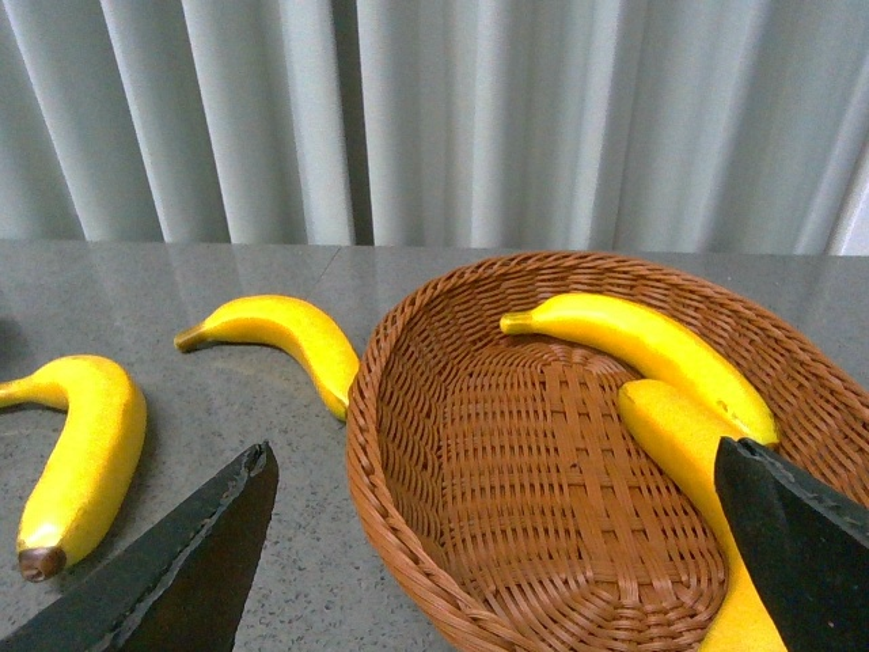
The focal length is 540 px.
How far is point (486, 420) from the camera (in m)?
0.330
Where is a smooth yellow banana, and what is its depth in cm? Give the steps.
Location: (619, 326)
Opposite edges: (541, 304), (762, 399)
Size in the image = √((762 − 541)² + (399 − 304)²) = 241 px
Real size ≈ 15.3 cm
Distance from the camera = focal length × real size / size in the image = 540 × 15.3 / 241 = 34.3 cm
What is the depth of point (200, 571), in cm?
7.2
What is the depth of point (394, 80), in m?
0.551
